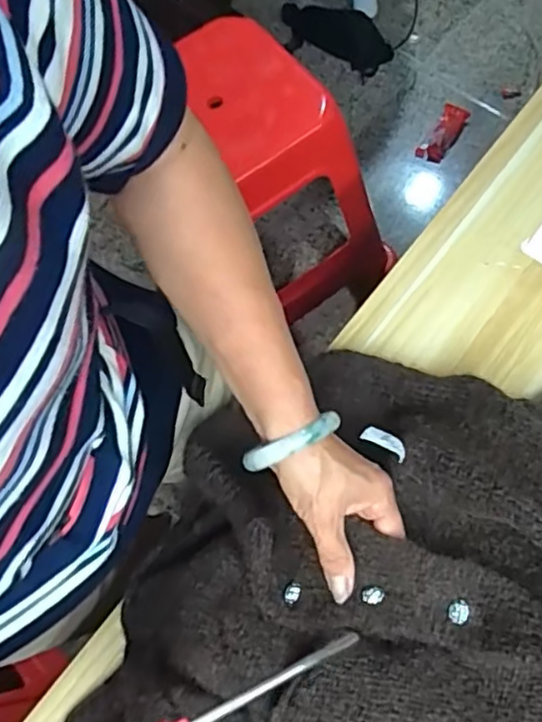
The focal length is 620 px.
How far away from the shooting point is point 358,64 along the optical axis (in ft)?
5.01

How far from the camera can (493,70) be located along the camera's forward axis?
1478 millimetres

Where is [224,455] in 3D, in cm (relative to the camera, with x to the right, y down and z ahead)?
(-2.8, 7.5, 52.5)

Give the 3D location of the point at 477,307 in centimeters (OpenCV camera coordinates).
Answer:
(20.7, -5.4, 57.9)

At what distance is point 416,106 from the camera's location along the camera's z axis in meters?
1.47

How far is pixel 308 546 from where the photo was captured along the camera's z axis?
0.45 meters

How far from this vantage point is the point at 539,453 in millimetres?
412

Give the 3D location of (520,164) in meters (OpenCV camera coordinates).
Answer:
(0.274, -0.213, 0.624)

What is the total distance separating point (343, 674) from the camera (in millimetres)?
395

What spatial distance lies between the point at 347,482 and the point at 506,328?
0.846 feet

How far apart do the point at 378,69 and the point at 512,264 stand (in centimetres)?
113.1

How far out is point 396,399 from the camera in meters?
0.52

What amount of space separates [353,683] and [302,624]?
0.06 metres

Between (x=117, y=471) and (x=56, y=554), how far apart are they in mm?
56

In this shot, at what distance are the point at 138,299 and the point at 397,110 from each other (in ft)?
3.80

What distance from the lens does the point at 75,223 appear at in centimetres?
28.0

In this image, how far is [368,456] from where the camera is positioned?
0.44 m

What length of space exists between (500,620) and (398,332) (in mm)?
280
